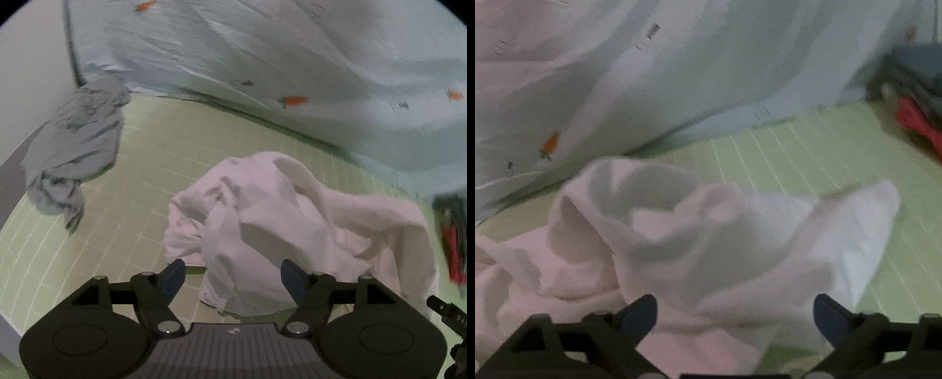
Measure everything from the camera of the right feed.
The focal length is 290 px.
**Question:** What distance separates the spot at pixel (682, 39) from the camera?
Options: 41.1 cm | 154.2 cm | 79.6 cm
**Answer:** 41.1 cm

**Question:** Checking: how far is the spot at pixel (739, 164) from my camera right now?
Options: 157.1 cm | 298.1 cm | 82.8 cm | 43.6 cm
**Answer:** 43.6 cm

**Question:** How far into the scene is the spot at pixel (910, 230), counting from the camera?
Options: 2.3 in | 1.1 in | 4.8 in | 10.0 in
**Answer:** 10.0 in

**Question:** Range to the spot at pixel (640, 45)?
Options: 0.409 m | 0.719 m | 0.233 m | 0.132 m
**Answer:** 0.409 m

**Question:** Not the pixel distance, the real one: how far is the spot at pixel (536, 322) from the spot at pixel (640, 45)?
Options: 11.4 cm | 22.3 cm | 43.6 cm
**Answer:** 43.6 cm

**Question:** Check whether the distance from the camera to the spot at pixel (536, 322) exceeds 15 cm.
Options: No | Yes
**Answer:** No

